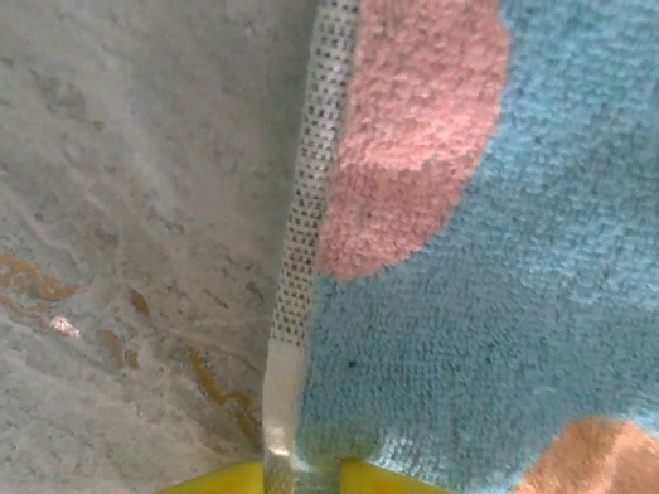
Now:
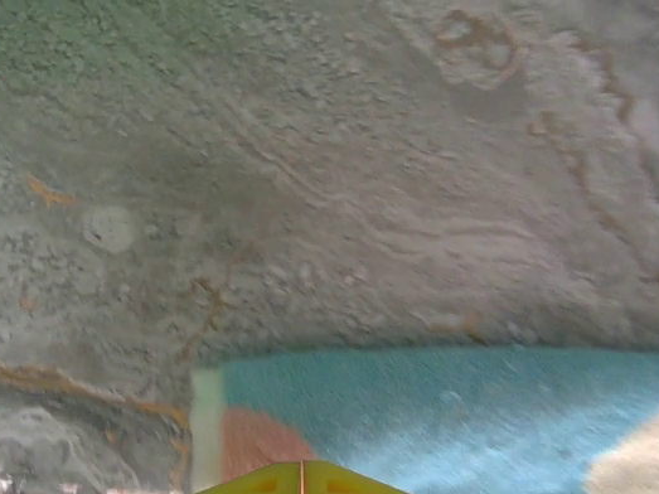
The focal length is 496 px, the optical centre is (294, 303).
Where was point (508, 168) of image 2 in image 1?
out of view
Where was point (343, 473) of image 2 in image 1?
on the gripper
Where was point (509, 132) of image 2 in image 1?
out of view
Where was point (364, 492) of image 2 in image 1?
on the gripper
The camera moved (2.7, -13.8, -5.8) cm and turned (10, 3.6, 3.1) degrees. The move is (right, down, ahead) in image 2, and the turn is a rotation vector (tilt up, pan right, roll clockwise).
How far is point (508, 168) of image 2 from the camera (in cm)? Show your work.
Same point in image 1: out of view, so can't triangulate
Depth by eye ≈ 12.2 cm
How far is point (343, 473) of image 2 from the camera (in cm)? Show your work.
Same point in image 1: it moves with the camera, so can't triangulate
Depth by eye ≈ 8.4 cm
